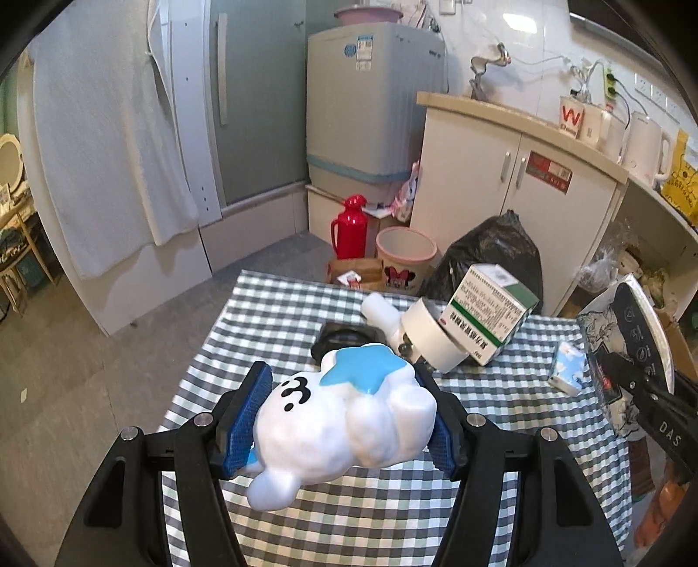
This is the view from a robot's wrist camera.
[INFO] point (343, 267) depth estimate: 84.4 cm
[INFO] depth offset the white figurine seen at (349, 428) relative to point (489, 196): -66.8 cm
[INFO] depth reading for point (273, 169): 112.7 cm
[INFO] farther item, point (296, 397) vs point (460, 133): point (460, 133)
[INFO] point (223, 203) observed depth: 106.1 cm
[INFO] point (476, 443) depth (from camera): 6.4 cm
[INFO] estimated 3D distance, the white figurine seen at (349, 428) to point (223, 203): 120.6 cm
